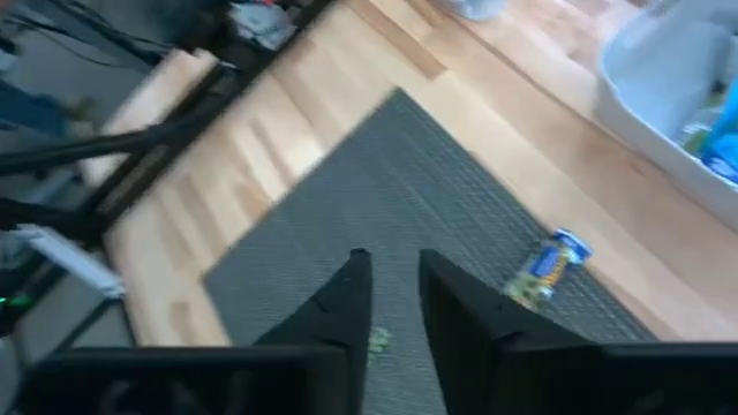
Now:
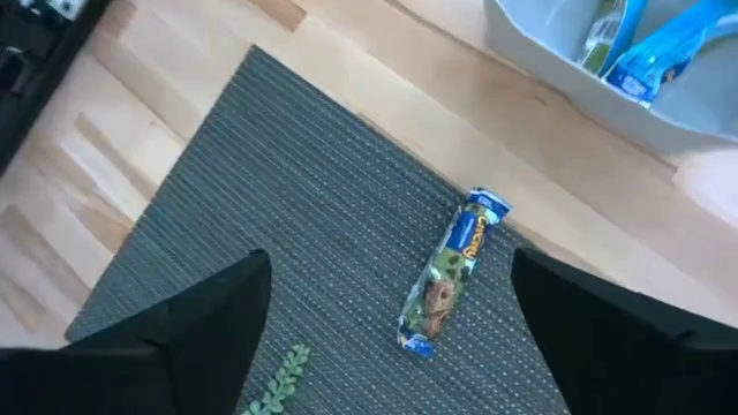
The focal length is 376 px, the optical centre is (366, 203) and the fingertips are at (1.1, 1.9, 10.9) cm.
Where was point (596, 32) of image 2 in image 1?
[701, 120]
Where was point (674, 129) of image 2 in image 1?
out of view
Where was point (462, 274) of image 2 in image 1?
[538, 298]
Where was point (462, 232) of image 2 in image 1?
[544, 262]
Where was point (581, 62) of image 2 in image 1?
[680, 143]
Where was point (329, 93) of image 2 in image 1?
[451, 133]
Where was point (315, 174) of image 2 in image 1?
[426, 194]
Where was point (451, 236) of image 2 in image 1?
[533, 264]
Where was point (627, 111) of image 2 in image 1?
[718, 190]
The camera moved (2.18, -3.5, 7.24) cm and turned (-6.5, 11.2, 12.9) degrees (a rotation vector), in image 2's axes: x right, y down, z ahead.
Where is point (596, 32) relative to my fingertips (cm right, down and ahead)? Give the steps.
Match in image 1: (701, 120)
Lens distortion: small
With the camera's turn undone = (701, 120) rotated by (6.5, -11.2, -12.9) degrees = (570, 29)
Disparity in x = 570 − 596 = -26 px
Pixels from centre = 570 − 366 = 204 px
Depth = (focal length × move right − pixels from centre × move ahead) / disparity = (376 × 2.18 − 204 × 7.24) / (-26) = (819.68 − 1476.96) / (-26) = -657.28 / (-26) = 25.3 cm
Right of the camera ≈ 15.7 cm
Down from the camera ≈ -11.7 cm
Offset = (right, down, depth) − fingertips = (15.7, -11.7, 25.3) − (1.1, 1.9, 10.9) = (14.6, -13.6, 14.4) cm
Is that point where the fingertips would close? no
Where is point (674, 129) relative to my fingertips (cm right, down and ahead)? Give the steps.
Match in image 1: out of view, so can't triangulate
Depth ≈ 21.5 cm
Right of the camera ≈ 17.9 cm
Down from the camera ≈ -4.3 cm
Offset = (right, down, depth) − fingertips = (17.9, -4.3, 21.5) − (1.1, 1.9, 10.9) = (16.8, -6.2, 10.6) cm
Is that point where the fingertips would close? no
